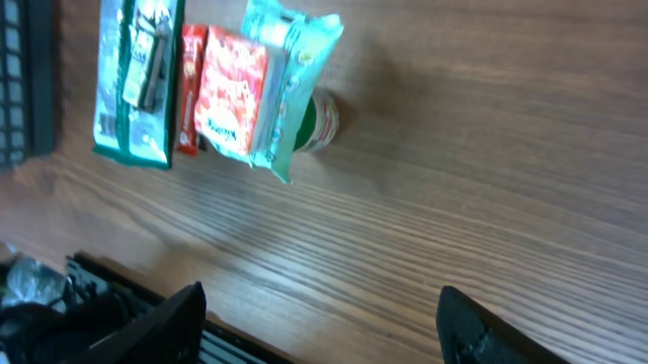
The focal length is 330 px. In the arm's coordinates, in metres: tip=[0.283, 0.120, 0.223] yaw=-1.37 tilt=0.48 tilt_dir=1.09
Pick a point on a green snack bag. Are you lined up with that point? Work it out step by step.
Green snack bag: pixel (140, 28)
Where the gripper would land: (415, 188)
Offset right in the picture ≈ -0.305 m
Offset up in the picture ≈ 0.170 m
Picture right, in the arm's axes = (cos(yaw), sin(yaw)) = (cos(-1.37), sin(-1.37)) = (0.199, -0.980)
Picture up, in the arm's axes = (-sin(yaw), cos(yaw)) = (0.980, 0.199)
Move = offset right × picture right + offset up × picture up = -0.305 × (0.199, -0.980) + 0.170 × (0.980, 0.199) = (0.106, 0.333) m
New position = tip + move = (0.283, 0.120) + (0.106, 0.333) = (0.389, 0.453) m
Length of the move = √(0.106² + 0.333²) = 0.349 m
Lined up (within 0.02 m)? 0.349 ≥ 0.02, so no
